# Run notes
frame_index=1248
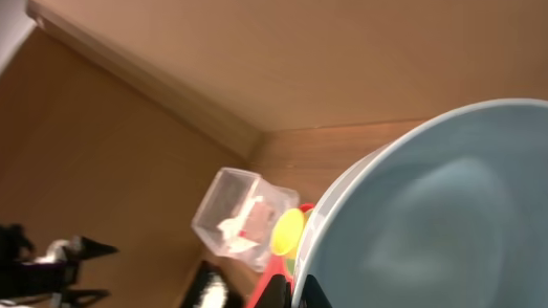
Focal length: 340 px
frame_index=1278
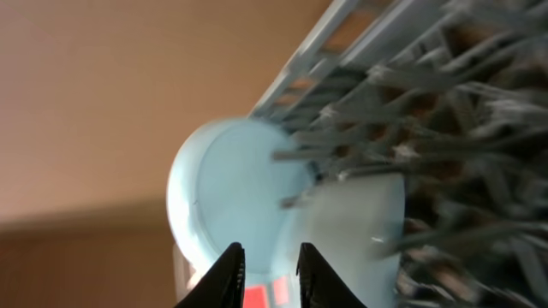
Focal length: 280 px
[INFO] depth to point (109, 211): 110.6 cm
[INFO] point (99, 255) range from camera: 103.6 cm
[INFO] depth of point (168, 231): 115.7 cm
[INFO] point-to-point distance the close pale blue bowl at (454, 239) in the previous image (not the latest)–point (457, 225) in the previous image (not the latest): 0.6 cm
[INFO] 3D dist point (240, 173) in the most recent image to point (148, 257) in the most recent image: 101.8 cm
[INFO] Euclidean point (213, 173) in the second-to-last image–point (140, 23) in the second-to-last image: 55.3 cm
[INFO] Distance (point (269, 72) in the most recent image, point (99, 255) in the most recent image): 103.2 cm
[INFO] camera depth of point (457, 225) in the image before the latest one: 13.2 cm
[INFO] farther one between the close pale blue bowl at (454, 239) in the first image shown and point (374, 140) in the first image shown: point (374, 140) in the first image shown
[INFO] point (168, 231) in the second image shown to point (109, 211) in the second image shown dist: 24.5 cm
